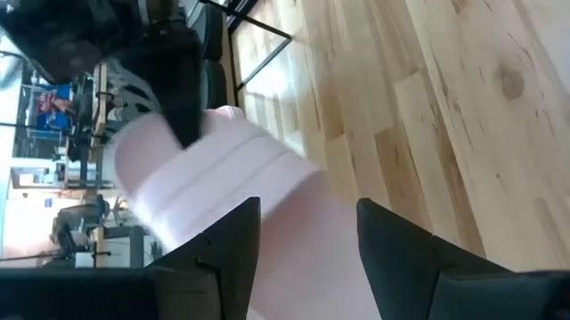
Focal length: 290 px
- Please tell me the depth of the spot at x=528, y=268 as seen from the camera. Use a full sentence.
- Looking through the camera, the spot at x=528, y=268 is about 25.0 cm away.
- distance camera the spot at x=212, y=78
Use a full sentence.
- Relative to the camera, the spot at x=212, y=78 sits at a depth of 37.4 cm.
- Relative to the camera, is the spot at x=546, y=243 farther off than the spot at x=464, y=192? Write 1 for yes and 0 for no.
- 0
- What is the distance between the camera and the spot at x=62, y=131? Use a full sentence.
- The camera is separated from the spot at x=62, y=131 by 323.1 cm.
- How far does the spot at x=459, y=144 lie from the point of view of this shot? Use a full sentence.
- The distance between the lens and the spot at x=459, y=144 is 29.9 cm.
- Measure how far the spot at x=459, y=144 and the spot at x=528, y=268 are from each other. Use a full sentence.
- Taking depth into account, the spot at x=459, y=144 and the spot at x=528, y=268 are 12.7 cm apart.
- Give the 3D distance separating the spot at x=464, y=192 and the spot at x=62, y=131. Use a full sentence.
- The direct distance between the spot at x=464, y=192 and the spot at x=62, y=131 works out to 402.0 cm.
